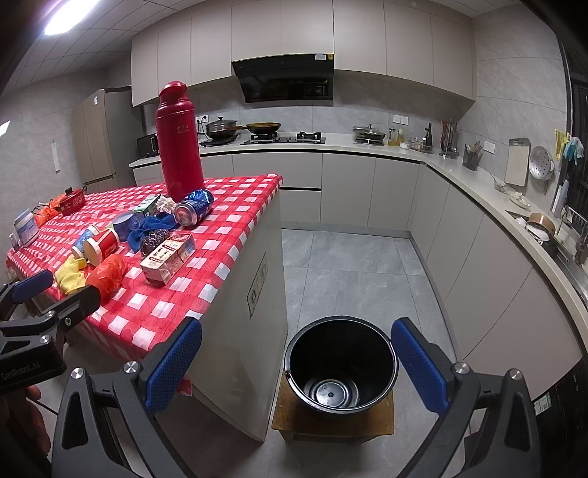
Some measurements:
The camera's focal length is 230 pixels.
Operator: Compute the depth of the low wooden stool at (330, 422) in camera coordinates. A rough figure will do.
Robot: 491 mm.
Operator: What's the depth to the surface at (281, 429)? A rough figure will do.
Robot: 481 mm.
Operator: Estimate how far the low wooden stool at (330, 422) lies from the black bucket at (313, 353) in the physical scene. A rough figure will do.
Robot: 222 mm.
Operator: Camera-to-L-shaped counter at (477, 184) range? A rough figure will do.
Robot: 1042 mm.
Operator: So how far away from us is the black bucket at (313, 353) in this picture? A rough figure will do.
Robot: 542 mm.
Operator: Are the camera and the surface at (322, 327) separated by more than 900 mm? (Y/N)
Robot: N.
